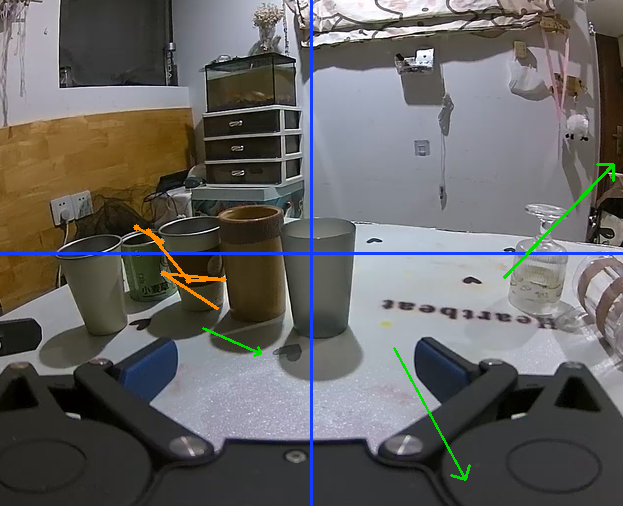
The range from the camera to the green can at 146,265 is 0.45 m.
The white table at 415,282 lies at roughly 0.49 m from the camera.
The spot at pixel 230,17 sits 1.33 m from the camera.
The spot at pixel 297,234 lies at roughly 0.38 m from the camera.
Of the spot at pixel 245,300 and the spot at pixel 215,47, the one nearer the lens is the spot at pixel 245,300.
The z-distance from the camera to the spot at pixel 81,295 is 0.35 m.
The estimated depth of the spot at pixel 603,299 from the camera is 0.30 m.
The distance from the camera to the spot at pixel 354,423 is 0.26 m.
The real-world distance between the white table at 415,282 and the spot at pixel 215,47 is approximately 1.43 m.
